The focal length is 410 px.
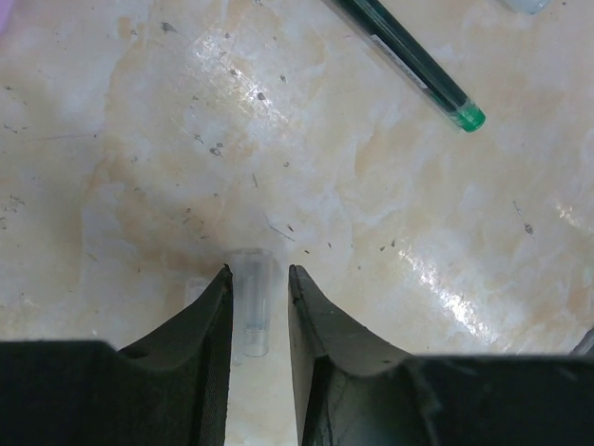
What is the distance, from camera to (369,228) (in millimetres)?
171

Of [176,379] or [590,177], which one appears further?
[590,177]

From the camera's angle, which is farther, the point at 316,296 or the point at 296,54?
the point at 296,54

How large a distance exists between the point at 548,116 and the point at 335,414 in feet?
0.61

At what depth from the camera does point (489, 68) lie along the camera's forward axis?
17.5cm

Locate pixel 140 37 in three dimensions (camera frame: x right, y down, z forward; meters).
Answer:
(-0.049, -0.058, 0.123)

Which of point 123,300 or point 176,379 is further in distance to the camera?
point 123,300

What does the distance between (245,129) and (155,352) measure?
9.0 cm

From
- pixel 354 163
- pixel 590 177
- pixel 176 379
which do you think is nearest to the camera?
pixel 176 379

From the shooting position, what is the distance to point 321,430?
78mm

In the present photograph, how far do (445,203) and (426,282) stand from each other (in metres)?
0.04

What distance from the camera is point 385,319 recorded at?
18.6cm

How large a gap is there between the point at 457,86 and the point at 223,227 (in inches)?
4.14

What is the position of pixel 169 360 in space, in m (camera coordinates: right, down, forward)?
(-0.021, 0.023, 0.067)

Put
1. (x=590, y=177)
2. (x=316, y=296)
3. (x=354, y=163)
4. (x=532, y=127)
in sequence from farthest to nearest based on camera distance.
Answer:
1. (x=590, y=177)
2. (x=532, y=127)
3. (x=354, y=163)
4. (x=316, y=296)

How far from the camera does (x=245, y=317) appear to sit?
0.524ft

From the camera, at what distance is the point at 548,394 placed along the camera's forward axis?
1.35 inches

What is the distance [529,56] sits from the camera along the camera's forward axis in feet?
0.60

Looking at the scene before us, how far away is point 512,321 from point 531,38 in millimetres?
134

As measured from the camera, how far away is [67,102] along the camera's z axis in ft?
0.39

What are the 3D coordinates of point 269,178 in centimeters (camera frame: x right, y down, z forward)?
(-1.0, -1.6, 15.0)

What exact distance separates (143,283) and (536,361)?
129 mm

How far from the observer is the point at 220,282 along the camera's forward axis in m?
0.12
